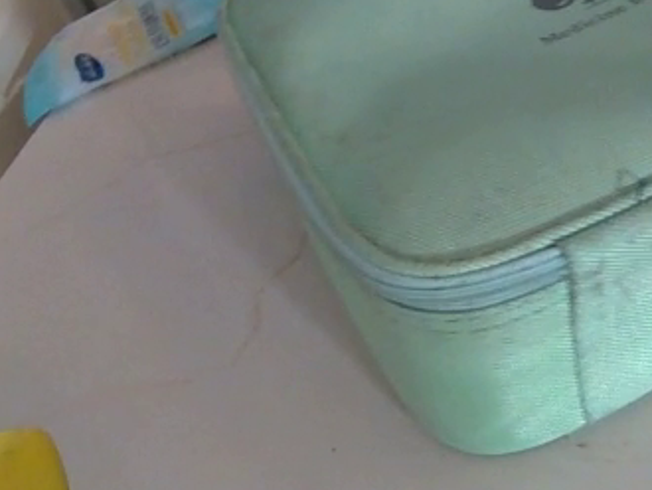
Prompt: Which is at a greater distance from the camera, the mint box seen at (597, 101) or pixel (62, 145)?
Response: pixel (62, 145)

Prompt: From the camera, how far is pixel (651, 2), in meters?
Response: 0.260 meters

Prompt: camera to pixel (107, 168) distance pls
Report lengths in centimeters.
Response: 43.3 centimeters

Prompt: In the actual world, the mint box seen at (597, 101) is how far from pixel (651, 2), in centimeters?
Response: 6.2 centimeters

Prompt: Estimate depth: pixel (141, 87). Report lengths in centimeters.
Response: 48.4 centimeters

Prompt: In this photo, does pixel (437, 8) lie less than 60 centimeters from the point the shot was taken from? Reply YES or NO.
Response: YES

